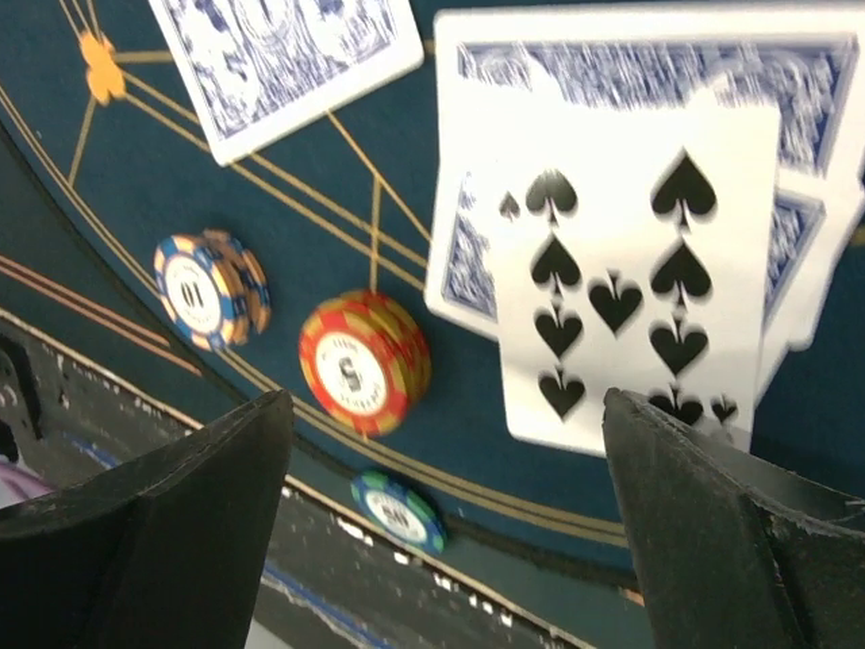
Input: fingers to the card at 277,60 how far
Output: 0.113 meters away.
